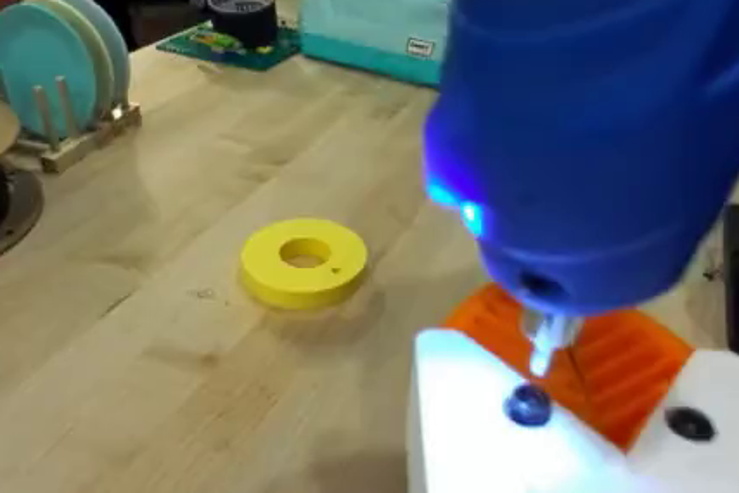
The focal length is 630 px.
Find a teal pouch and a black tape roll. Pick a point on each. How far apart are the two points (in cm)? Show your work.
Teal pouch: at (374, 25), depth ~ 77.2 cm
Black tape roll: at (243, 4), depth ~ 81.3 cm
Gap across the image ~ 17.5 cm
Depth gap = 81.3 - 77.2 = 4.1 cm
Straight-line distance = sqrt(gap across the image**2 + depth gap**2) = sqrt(17.5**2 + 4.1**2) = 18.0 cm
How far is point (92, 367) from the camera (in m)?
0.37
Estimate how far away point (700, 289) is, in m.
0.47
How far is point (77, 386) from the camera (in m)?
0.36
